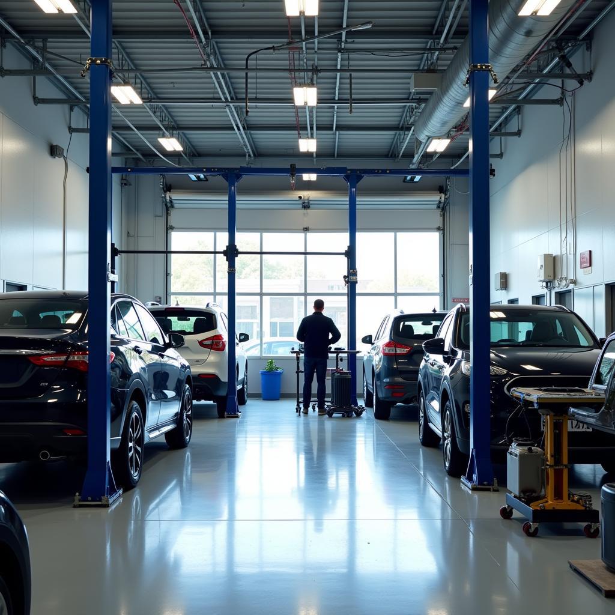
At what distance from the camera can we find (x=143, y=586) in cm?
382

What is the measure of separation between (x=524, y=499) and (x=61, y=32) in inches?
403

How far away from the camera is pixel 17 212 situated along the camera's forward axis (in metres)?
12.2

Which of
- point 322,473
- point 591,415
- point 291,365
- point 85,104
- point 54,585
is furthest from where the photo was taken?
point 291,365

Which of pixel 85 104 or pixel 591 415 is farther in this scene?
pixel 85 104

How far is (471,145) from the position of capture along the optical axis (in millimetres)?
6391

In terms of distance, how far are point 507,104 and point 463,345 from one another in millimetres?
8423

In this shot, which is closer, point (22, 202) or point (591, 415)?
point (591, 415)

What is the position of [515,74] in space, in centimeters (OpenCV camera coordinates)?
(344, -385, 1206)

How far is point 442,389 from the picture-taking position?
7.19 metres

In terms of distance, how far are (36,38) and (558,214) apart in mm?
9287

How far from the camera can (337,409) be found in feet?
40.3

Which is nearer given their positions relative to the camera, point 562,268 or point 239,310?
point 562,268

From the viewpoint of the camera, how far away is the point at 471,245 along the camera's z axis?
6.43 m

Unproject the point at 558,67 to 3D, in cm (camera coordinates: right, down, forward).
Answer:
(442, -422, 1285)

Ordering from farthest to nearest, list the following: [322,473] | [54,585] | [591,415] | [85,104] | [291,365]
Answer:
[291,365], [85,104], [322,473], [591,415], [54,585]

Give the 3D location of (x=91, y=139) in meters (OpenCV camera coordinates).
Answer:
(-1.74, -1.35, 5.87)

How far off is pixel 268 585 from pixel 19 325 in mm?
3321

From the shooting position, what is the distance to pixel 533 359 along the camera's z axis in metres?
6.39

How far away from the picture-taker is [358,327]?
1947cm

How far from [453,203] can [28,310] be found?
1458 centimetres

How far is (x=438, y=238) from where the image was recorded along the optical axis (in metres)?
19.4

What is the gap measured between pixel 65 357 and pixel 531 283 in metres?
11.1
